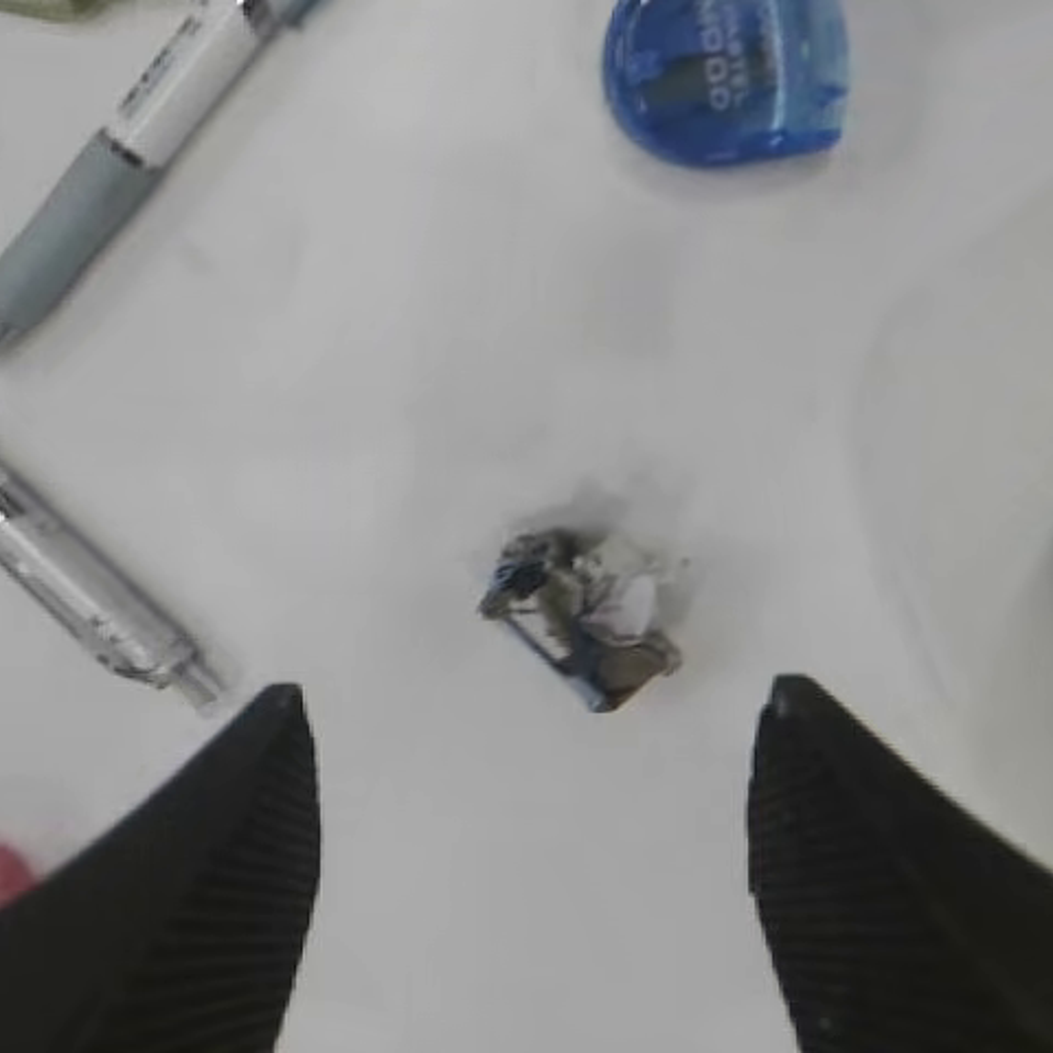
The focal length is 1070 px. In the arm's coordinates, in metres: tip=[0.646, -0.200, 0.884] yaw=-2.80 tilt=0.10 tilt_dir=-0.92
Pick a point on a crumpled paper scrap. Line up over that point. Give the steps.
Crumpled paper scrap: at (584, 608)
Where the gripper would land: (534, 459)
Offset right in the picture: about 0.009 m
Offset up in the picture: about -0.022 m
Picture right, in the arm's axes = (cos(yaw), sin(yaw)) = (cos(-2.80), sin(-2.80)) = (-0.942, -0.335)
Picture up, in the arm's axes = (-sin(yaw), cos(yaw)) = (0.335, -0.942)
Move = offset right * picture right + offset up * picture up = 0.009 * (-0.942, -0.335) + (-0.022) * (0.335, -0.942) = (-0.016, 0.018) m
Target = tip + move = (0.646, -0.200) + (-0.016, 0.018) = (0.630, -0.182) m
Distance to move = sqrt((-0.016)^2 + 0.018^2) = 0.024 m
Lined up before the move (within 0.02 m)? 0.024 >= 0.02, so no
